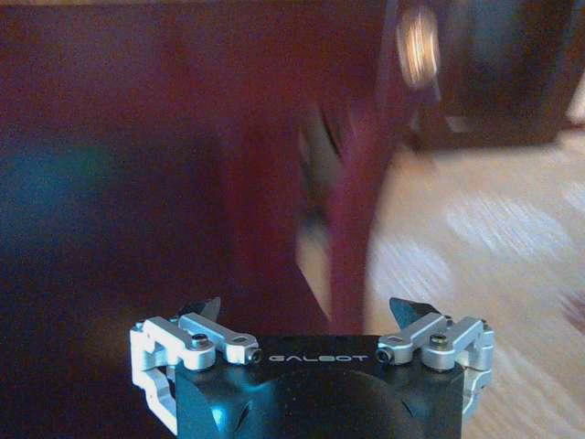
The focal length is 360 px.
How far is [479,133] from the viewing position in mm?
1667

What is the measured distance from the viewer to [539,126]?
170.0 cm

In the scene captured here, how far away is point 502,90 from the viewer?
1624 mm

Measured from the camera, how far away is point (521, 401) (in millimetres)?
750

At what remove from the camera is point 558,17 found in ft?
4.706
